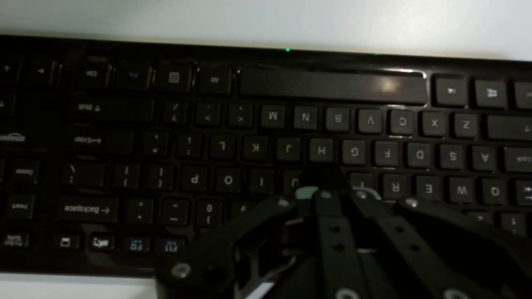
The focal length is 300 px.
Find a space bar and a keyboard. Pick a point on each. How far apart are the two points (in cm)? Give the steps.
Space bar: pixel (375, 88), depth ≈ 17.9 cm
Keyboard: pixel (158, 133), depth ≈ 17.4 cm
Offset in the image plane ≈ 12.9 cm
Depth offset = 17.9 - 17.4 = 0.5 cm
Total distance = sqrt(offset in the image plane^2 + depth offset^2) = sqrt(12.9^2 + 0.5^2) = 12.9 cm
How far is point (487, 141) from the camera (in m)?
0.178
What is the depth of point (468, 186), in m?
0.172
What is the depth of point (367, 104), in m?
0.180
